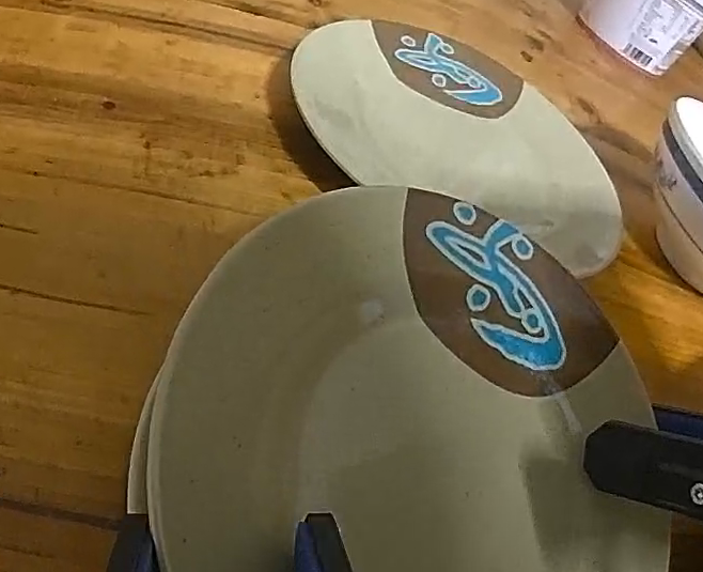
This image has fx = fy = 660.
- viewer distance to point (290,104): 0.26 m
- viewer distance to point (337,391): 0.15 m
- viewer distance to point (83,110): 0.21 m
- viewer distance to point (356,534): 0.13 m
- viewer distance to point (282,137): 0.24 m
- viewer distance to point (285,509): 0.12 m
